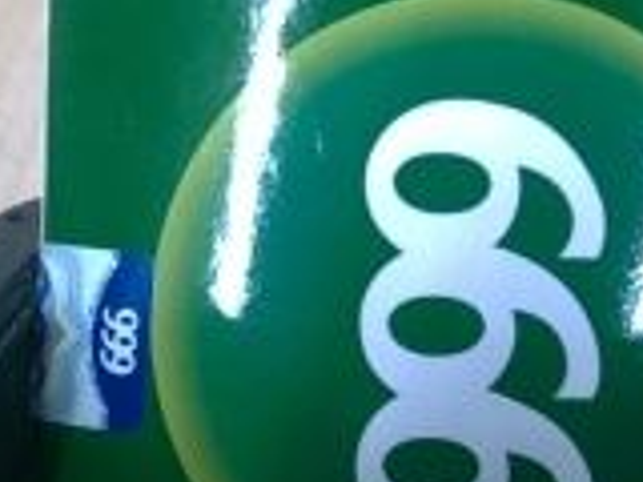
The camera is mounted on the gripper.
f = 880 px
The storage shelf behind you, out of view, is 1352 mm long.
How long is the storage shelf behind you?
The storage shelf is 1352 mm long.
Depth reading at pixel x=118, y=359, in cm?
It's about 7.2 cm away.
How far away does pixel x=440, y=214 sit from the point where this was shot, in cm?
6.6 cm, roughly.
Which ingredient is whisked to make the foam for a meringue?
Egg whites.
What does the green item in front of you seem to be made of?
It seems to be made of glossy printed cardboard.
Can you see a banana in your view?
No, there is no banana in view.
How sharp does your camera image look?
Somewhat blurry and low-resolution.
How far does the camera sit from the green box at pixel x=472, y=247, in cm?
Maybe 6.6 cm.
